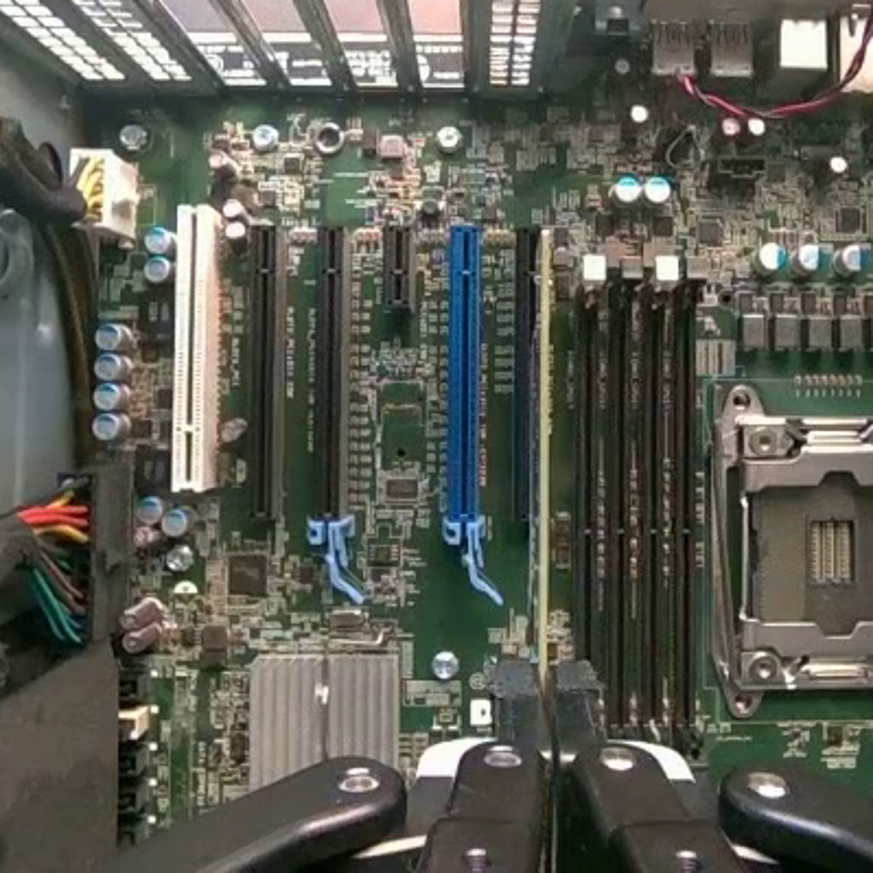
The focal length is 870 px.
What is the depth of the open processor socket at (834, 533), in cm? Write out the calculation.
True size ≈ 8.4 cm
Opposite edges: (834, 416), (834, 688)
Apparent size = 688 − 416 = 272 px
Distance = focal length × true size ÷ apparent size = 870 × 8.4 ÷ 272 = 26.9 cm
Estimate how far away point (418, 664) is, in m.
0.268
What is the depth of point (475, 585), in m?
0.254
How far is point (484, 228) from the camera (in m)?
0.274
